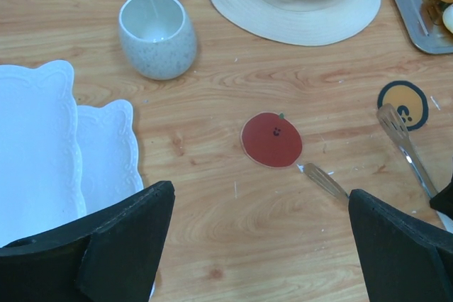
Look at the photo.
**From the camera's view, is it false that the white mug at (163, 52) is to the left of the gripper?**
No

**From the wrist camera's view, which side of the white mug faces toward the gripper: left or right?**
Right

